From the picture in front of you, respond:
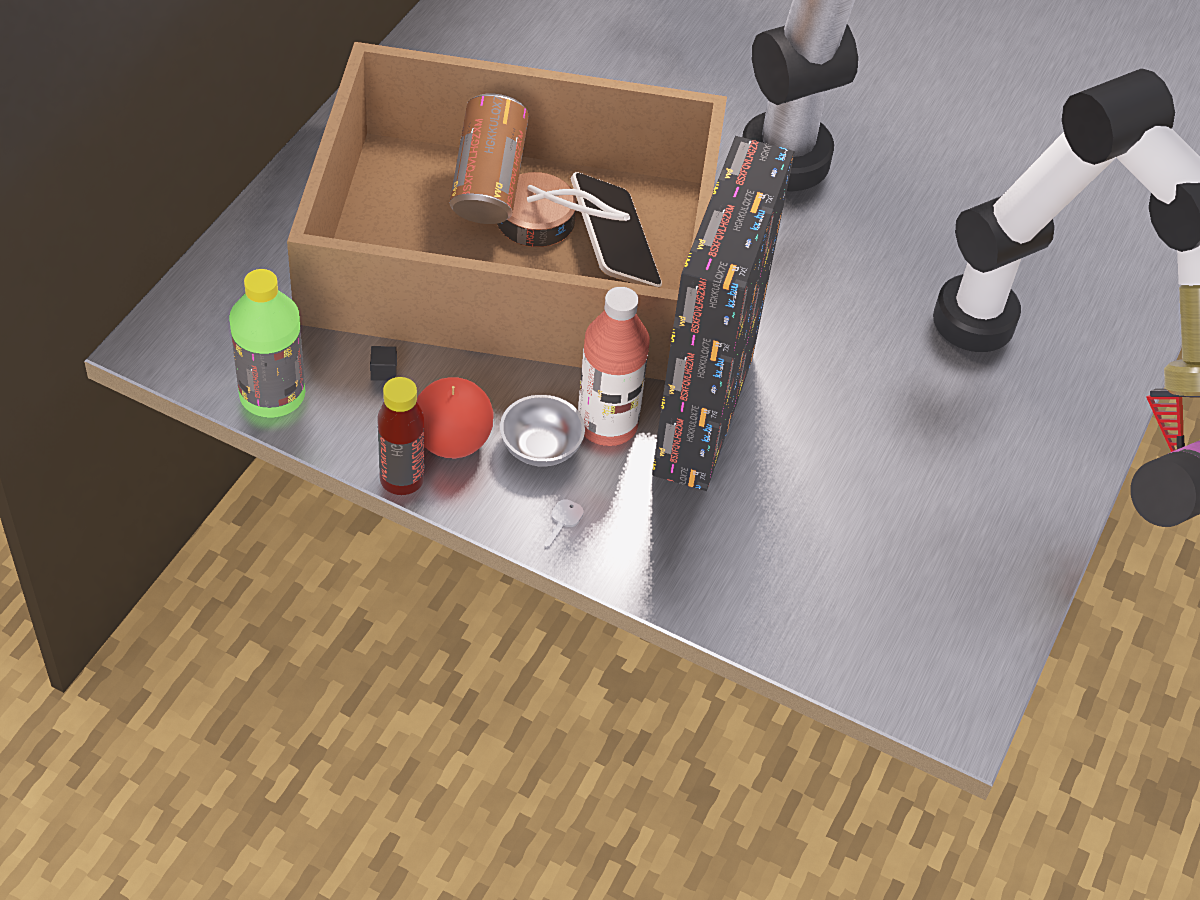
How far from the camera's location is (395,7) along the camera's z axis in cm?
259.2

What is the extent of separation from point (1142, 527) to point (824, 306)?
1019 millimetres

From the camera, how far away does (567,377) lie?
192.4cm

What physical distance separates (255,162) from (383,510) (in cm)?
74.7

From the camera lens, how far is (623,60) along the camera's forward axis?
2.226 m

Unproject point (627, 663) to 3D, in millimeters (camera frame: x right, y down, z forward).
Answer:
(38, 292, 2611)

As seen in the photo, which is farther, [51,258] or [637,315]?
[51,258]

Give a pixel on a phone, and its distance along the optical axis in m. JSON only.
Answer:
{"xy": [617, 237], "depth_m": 1.999}

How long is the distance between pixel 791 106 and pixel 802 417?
0.356 metres

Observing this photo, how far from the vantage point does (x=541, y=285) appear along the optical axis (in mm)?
1847

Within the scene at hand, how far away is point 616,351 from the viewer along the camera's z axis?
1770 mm

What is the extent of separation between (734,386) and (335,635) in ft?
3.211

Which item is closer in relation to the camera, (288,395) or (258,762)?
(288,395)

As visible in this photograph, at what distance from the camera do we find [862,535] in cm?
182.8

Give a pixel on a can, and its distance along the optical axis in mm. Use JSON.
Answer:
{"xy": [539, 214], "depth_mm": 2009}

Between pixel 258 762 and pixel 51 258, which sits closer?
pixel 51 258

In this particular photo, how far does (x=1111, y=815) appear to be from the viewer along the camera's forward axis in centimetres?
251.8

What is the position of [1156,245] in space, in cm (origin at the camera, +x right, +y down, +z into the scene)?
(61.1, -22.4, 209.8)

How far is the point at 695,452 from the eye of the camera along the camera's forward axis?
1.807 m
